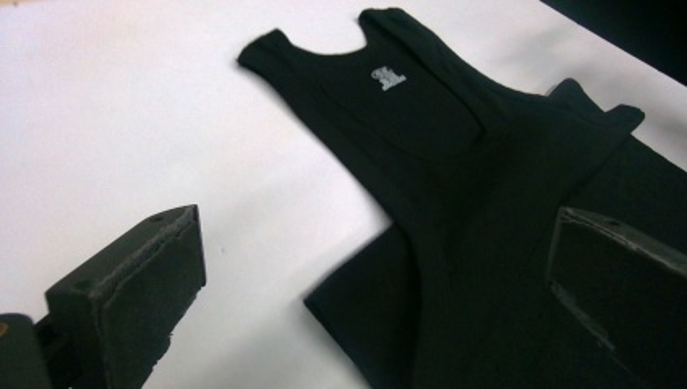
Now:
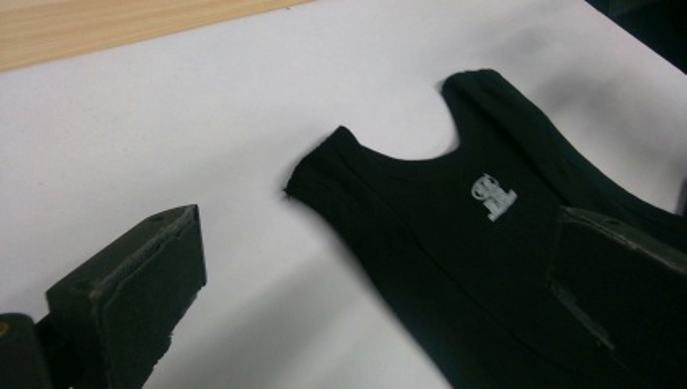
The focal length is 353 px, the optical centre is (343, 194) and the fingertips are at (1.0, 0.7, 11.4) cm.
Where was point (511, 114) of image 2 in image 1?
[409, 34]
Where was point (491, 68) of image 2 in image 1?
[397, 7]
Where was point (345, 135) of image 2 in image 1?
[280, 35]
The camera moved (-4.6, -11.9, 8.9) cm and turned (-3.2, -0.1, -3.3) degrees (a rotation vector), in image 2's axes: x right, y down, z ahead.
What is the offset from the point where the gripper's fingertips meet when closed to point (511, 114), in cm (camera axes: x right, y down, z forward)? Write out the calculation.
Same point in image 1: (409, 34)
Lens distortion: small
Corrected for the turn = (409, 34) rotated by (3.2, 0.1, 3.3) degrees = (421, 14)
Shift in y = 14 - 114 = -100 px
Pixels from centre = 14 - 194 = -180 px
Depth = (focal length * move down - pixels from centre * move ahead) / shift = (353 * (-11.9) - (-180) * 8.9) / (-100) = (-4200.7 - (-1602)) / (-100) = -2598.7 / (-100) = 26.0 cm
Right of the camera = (x - centre x) * depth / focal length = (511 - 343) * 26.0 / 353 = 12.4 cm
Down from the camera = (y - centre y) * depth / focal length = (114 - 194) * 26.0 / 353 = -5.9 cm
Offset = (right, down, depth) - fingertips = (12.4, -5.9, 26.0) - (1.0, 0.7, 11.4) = (11.4, -6.6, 14.6) cm
Is that point where the fingertips would close? no
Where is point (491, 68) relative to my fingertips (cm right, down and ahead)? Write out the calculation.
Same point in image 1: (397, 7)
Lens distortion: small
Corrected for the turn = (397, 7) rotated by (3.2, 0.1, 3.3) degrees = (411, -15)
Shift in y = -15 - 68 = -83 px
Pixels from centre = -15 - 194 = -209 px
Depth = (focal length * move down - pixels from centre * move ahead) / shift = (353 * (-11.9) - (-209) * 8.9) / (-83) = (-4200.7 - (-1860.1)) / (-83) = -2340.6 / (-83) = 28.2 cm
Right of the camera = (x - centre x) * depth / focal length = (491 - 343) * 28.2 / 353 = 11.8 cm
Down from the camera = (y - centre y) * depth / focal length = (68 - 194) * 28.2 / 353 = -10.1 cm
Offset = (right, down, depth) - fingertips = (11.8, -10.1, 28.2) - (1.0, 0.7, 11.4) = (10.8, -10.8, 16.8) cm
Is that point where the fingertips would close? no
